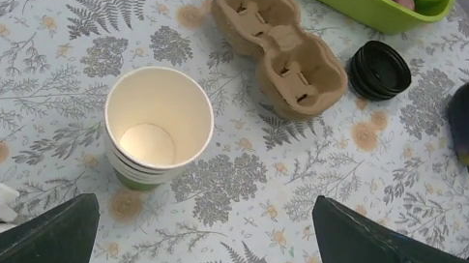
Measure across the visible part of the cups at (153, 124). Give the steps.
Physical span: about 9.8 cm
Endpoints: (105, 149), (208, 97)
Span in pixels = sqrt((208 - 105)^2 + (149 - 97)^2) = 115 px
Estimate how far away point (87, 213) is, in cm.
13.7
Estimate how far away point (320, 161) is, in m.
0.540
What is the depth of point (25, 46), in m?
0.476
